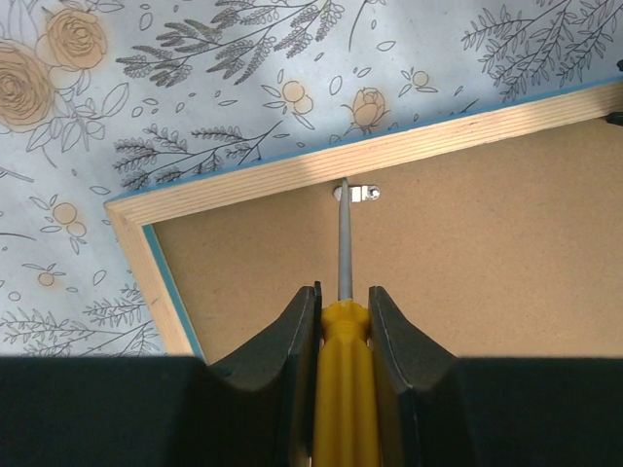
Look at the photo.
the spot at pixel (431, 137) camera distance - 195 mm
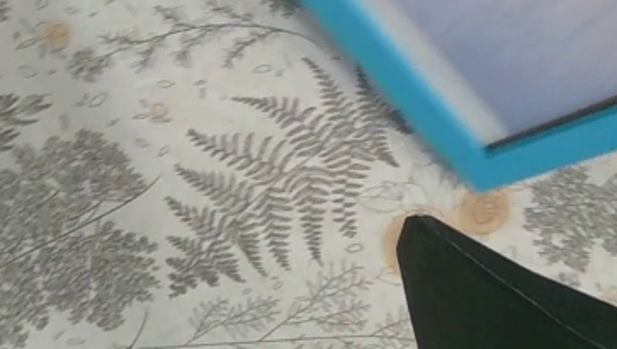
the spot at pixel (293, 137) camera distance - 394 mm
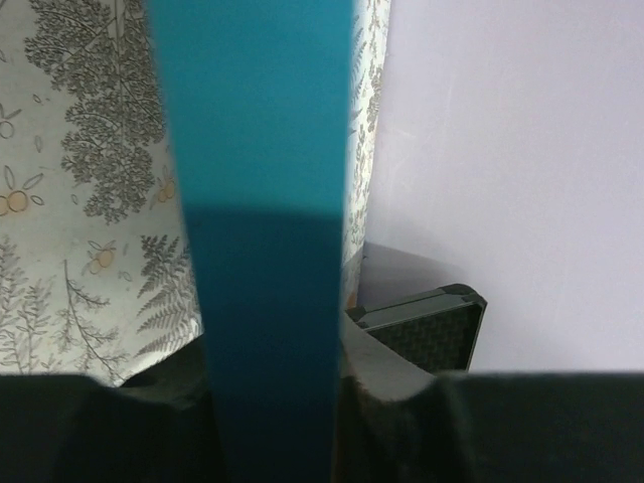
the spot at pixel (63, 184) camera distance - 202 mm
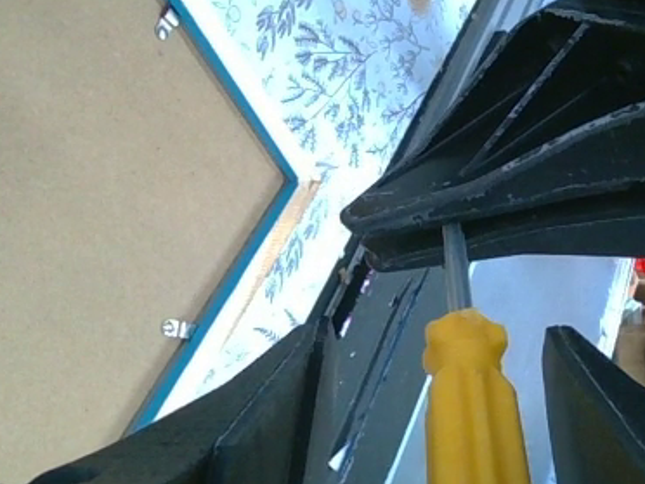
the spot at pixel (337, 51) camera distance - 499 mm
